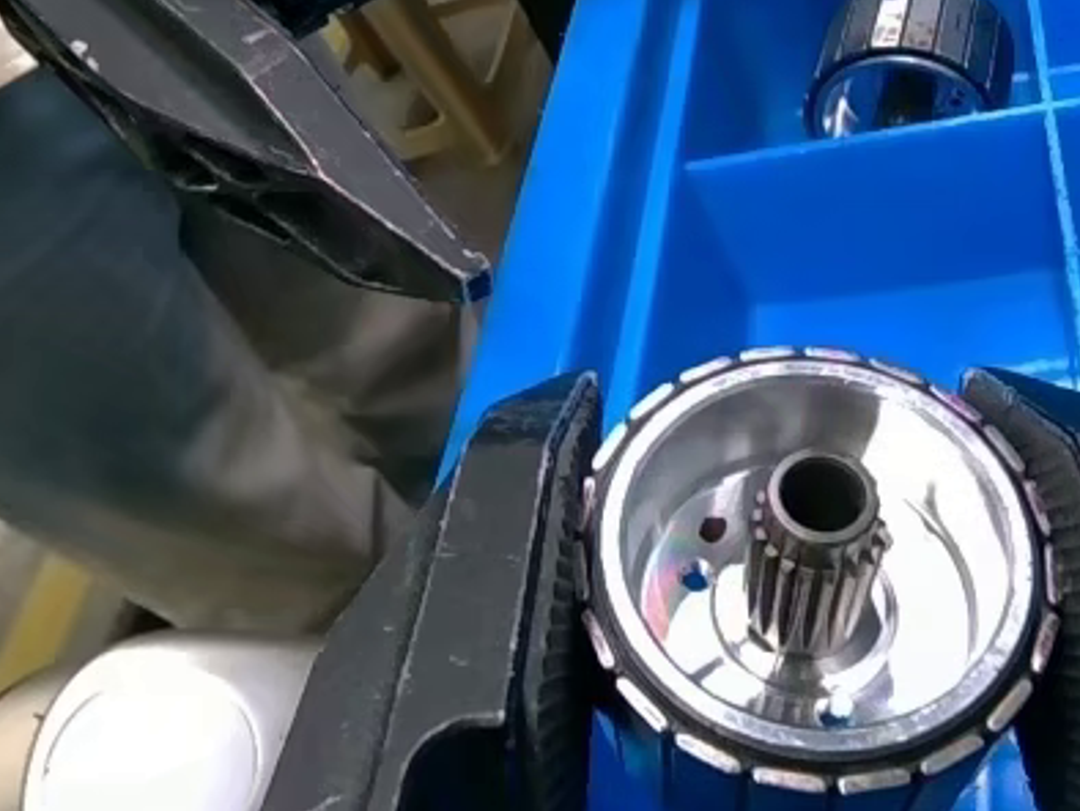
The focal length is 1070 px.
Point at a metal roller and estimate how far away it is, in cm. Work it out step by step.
Position in the image: (823, 604)
Edges: (587, 606), (1053, 606)
Size in the image = 1053 − 587 = 466 px
Actual size ≈ 3.3 cm
Distance = focal length × actual size ÷ size in the image = 1070 × 3.3 ÷ 466 = 7.6 cm
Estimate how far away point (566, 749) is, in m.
0.07
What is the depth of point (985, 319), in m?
0.17
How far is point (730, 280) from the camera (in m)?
0.18
